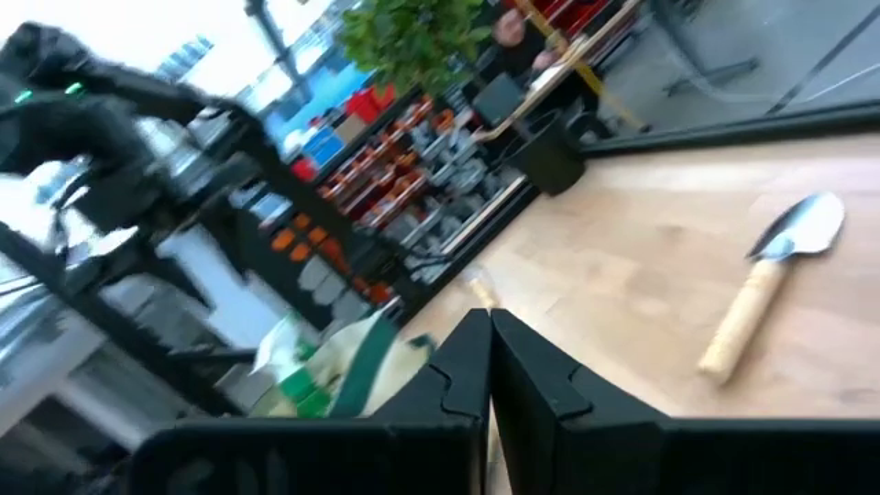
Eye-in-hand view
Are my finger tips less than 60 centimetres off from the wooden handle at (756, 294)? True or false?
true
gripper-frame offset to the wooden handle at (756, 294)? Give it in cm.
Shift 18.7 centimetres right, 6.7 centimetres down and 15.6 centimetres forward.
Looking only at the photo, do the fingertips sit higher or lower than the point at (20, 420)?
The fingertips are higher in the photo.
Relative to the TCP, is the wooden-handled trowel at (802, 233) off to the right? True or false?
true
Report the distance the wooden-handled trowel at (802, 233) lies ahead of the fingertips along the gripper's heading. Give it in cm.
The wooden-handled trowel at (802, 233): 18.8 centimetres.
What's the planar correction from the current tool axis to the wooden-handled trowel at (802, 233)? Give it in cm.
Go 23.1 centimetres right and 3.6 centimetres down.
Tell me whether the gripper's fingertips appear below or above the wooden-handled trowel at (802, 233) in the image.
In the image, the gripper's fingertips are below the wooden-handled trowel at (802, 233).
